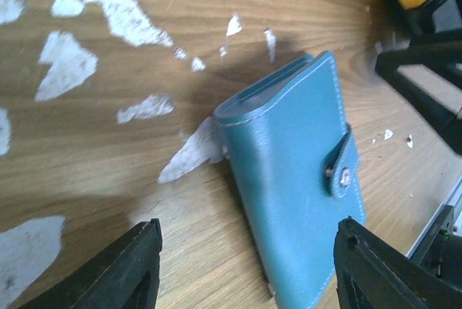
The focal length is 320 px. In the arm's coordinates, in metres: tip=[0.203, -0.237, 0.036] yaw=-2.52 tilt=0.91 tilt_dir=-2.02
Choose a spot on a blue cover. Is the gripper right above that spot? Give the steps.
Blue cover: pixel (286, 132)
Going straight down, the gripper lands at: (188, 219)
Offset right in the picture: about 0.031 m
Offset up in the picture: about 0.031 m
Picture right, in the arm's axes = (cos(yaw), sin(yaw)) = (cos(-2.52), sin(-2.52)) = (-0.813, -0.582)
Picture up, in the arm's axes = (-sin(yaw), cos(yaw)) = (0.582, -0.813)
Move = offset right * picture right + offset up * picture up = 0.031 * (-0.813, -0.582) + 0.031 * (0.582, -0.813) = (-0.007, -0.043) m
New position = tip + move = (0.203, -0.237) + (-0.007, -0.043) = (0.196, -0.280) m
Distance to move = sqrt((-0.007)^2 + (-0.043)^2) = 0.044 m
Lined up (within 0.02 m)? 0.044 >= 0.02, so no
